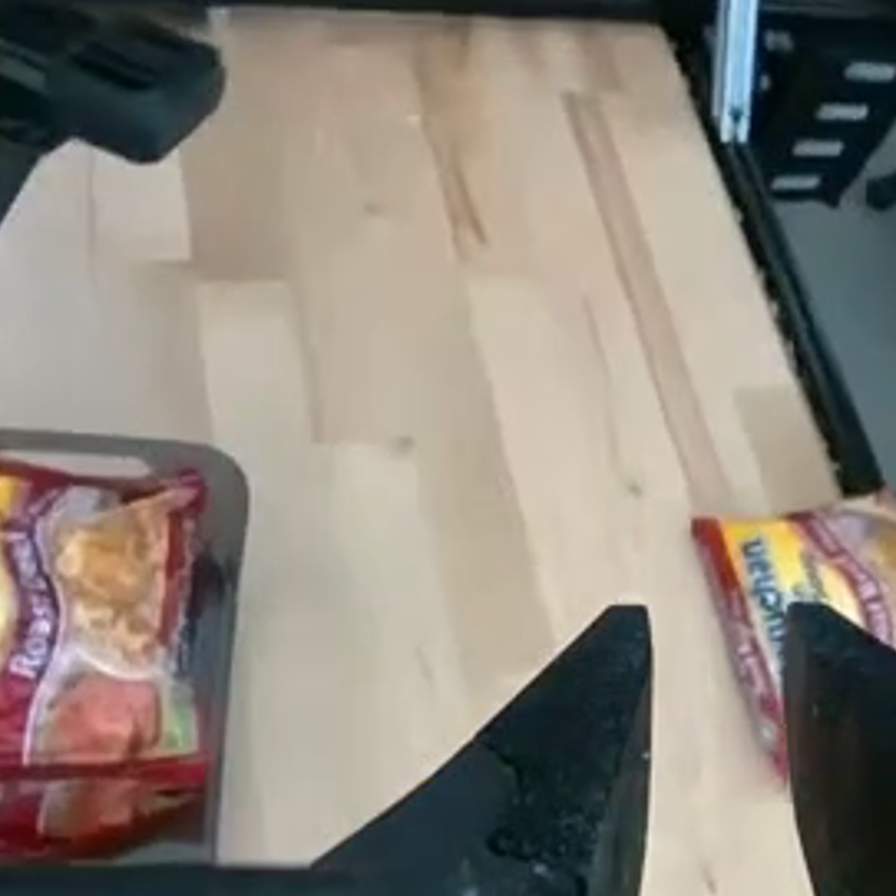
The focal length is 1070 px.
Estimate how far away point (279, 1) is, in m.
0.656
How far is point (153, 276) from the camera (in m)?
0.547
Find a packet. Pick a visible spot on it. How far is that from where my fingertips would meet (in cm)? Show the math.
Where the fingertips would meet: at (710, 644), depth: about 11.0 cm
Packet: at (41, 600), depth: about 39.4 cm
Forward = object depth - fingertip depth = 39.4 - 11.0 = 28.4 cm
Right of the fingertips: about -22.1 cm
Down from the fingertips: about 3.4 cm
Total distance = sqrt(forward^2 + right^2 + down^2) = sqrt(28.4^2 + (-22.1)^2 + 3.4^2) = 36.1 cm
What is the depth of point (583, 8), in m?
0.733
